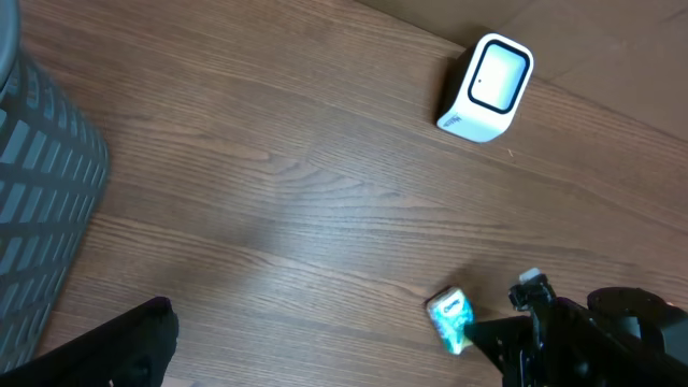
1. In which direction and by how much should the end effector translate sideways to align with the grey ribbed bin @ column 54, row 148?
20.7 centimeters left
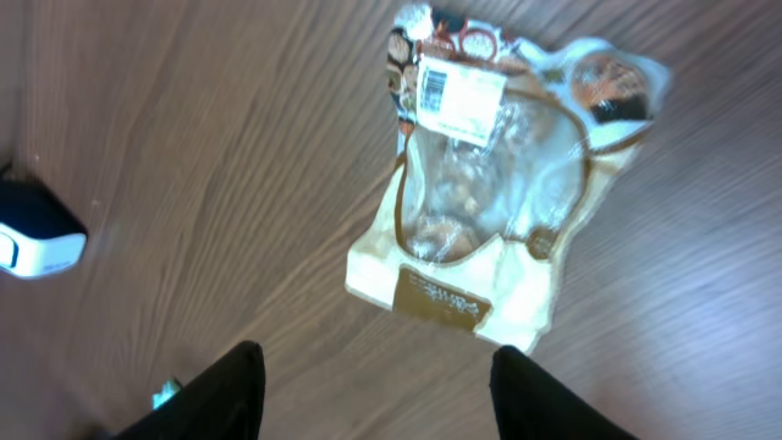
2. In which direction and by how much should the end effector translate sideways to align with the packet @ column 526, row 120?
7.5 centimeters right
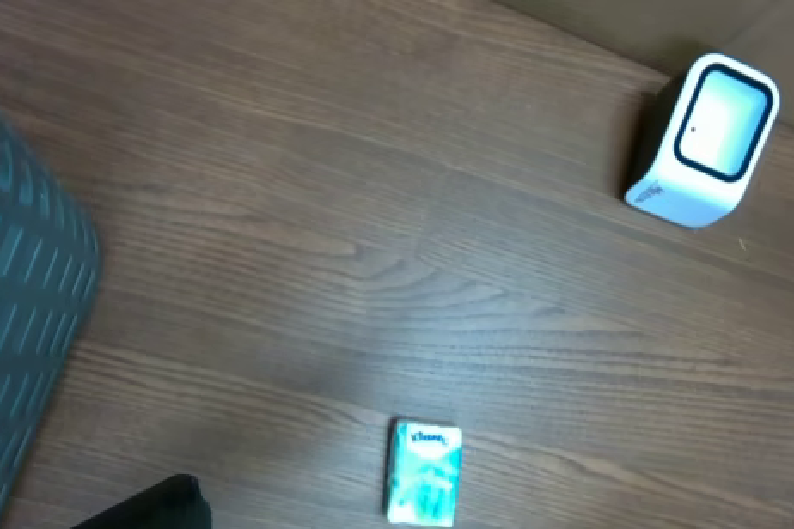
3. In which direction and by how much should the end effector translate sideways to align with the grey ribbed bin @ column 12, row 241?
20.8 centimeters left
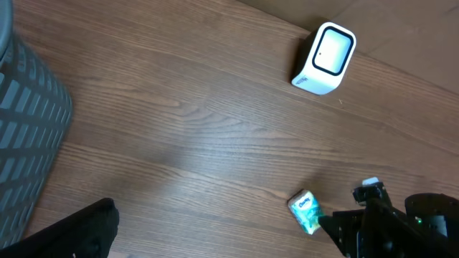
4. In which direction and by how much should the end effector translate sideways to align with the grey ribbed bin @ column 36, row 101?
20.9 centimeters left
